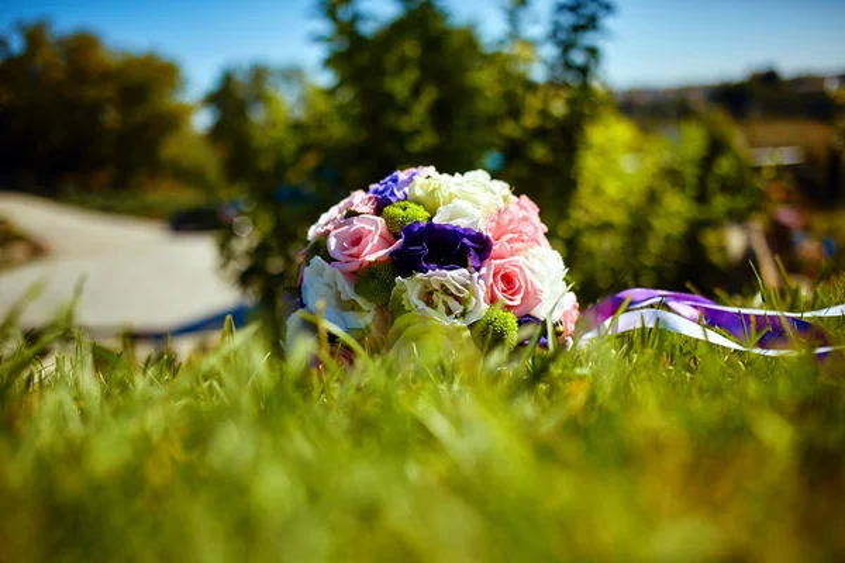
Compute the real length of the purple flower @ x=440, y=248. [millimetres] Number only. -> 82
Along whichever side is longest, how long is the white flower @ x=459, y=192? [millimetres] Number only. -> 87
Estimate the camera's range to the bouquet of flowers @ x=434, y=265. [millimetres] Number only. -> 623
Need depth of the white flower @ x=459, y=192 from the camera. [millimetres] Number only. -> 672
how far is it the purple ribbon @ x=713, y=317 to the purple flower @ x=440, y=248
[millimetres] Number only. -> 236
